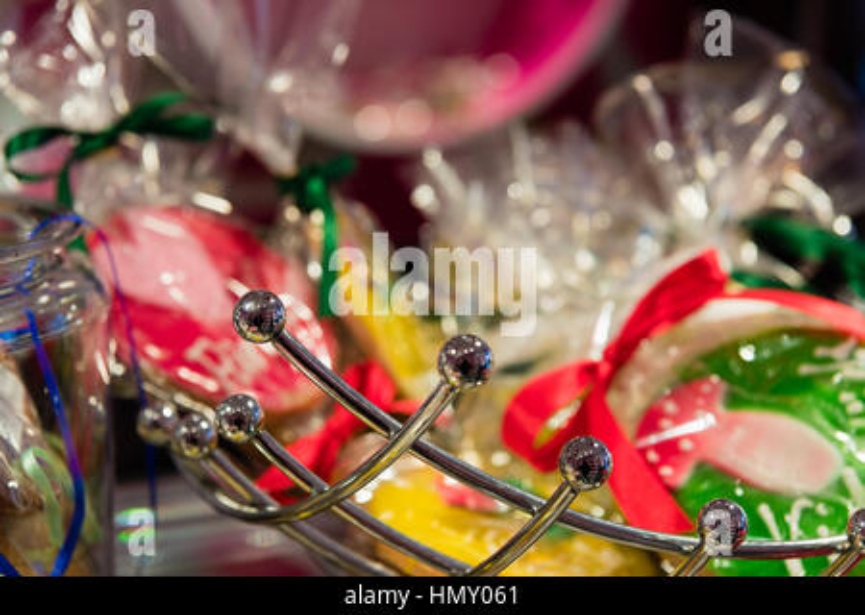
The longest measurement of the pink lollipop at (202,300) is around 0.09 meters.
